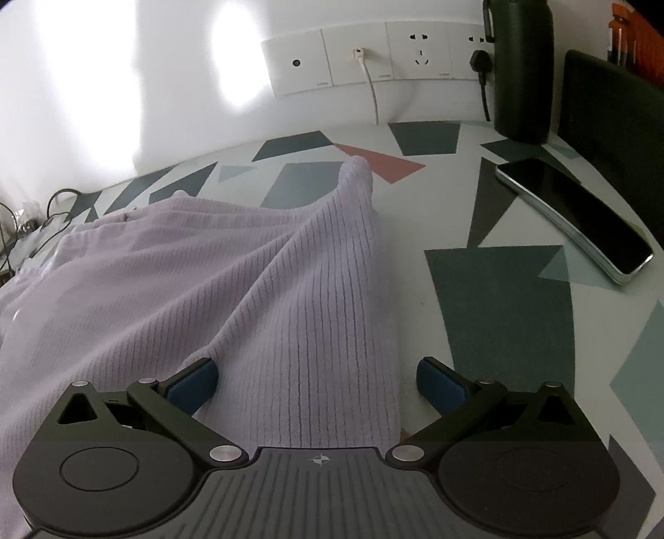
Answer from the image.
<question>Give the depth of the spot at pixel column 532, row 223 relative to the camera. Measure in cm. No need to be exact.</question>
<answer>From the lens, the spot at pixel column 532, row 223 is about 21 centimeters away.</answer>
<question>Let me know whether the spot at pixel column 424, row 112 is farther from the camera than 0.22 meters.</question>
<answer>Yep</answer>
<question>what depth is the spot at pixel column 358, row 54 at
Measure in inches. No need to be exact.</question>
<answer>Along the camera's viewing axis, the spot at pixel column 358, row 54 is 13 inches out.</answer>
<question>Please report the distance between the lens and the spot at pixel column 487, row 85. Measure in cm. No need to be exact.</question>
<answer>The distance between the lens and the spot at pixel column 487, row 85 is 32 centimeters.</answer>
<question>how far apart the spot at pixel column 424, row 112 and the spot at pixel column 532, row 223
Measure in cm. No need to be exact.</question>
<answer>The spot at pixel column 532, row 223 lies at a distance from the spot at pixel column 424, row 112 of about 26 centimeters.</answer>
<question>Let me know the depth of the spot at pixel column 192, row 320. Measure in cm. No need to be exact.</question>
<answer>Along the camera's viewing axis, the spot at pixel column 192, row 320 is 16 centimeters out.</answer>
